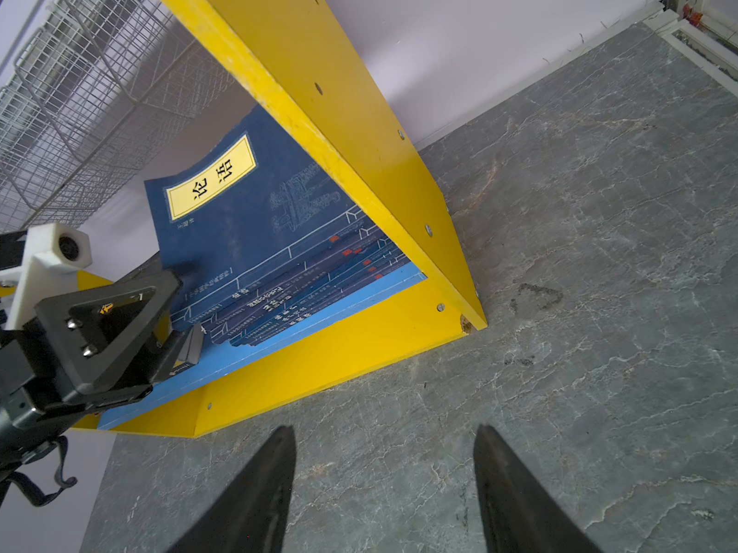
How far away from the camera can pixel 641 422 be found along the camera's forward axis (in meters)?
0.235

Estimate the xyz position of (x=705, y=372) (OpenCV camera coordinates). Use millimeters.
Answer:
(255, 68, 225)

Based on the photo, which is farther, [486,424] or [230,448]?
[230,448]

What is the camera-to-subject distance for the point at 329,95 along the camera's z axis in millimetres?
169

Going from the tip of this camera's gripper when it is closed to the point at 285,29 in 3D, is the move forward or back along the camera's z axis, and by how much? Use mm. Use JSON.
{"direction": "forward", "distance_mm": 53}

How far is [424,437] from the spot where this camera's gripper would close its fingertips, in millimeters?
262

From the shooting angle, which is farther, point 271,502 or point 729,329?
point 729,329

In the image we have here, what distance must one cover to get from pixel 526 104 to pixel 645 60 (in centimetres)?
13.2

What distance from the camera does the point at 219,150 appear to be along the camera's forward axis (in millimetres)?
270

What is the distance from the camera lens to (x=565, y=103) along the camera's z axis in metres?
0.387

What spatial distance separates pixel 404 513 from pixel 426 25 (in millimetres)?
548

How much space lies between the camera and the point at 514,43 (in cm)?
42.9

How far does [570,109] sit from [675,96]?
0.099 meters

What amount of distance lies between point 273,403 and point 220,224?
0.949 ft

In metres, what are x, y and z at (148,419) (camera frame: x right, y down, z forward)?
(-0.329, 0.199, 0.489)

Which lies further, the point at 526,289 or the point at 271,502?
the point at 526,289

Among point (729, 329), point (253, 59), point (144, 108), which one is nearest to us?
point (253, 59)

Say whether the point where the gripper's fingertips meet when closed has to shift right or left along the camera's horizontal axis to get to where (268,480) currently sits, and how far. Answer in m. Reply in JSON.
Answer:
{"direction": "left", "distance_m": 0.030}

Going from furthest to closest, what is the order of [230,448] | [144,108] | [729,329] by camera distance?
[230,448] > [144,108] > [729,329]

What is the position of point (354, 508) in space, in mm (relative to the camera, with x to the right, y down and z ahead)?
(-15, 233, 341)

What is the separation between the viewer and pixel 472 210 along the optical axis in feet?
1.323

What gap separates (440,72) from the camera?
455mm

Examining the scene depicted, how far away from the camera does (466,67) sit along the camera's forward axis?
0.451 m

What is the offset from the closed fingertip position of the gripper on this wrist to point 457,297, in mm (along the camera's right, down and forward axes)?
(75, -31, 174)

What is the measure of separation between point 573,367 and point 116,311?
38.9 cm

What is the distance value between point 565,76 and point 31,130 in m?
0.748

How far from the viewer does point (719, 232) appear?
0.820 feet
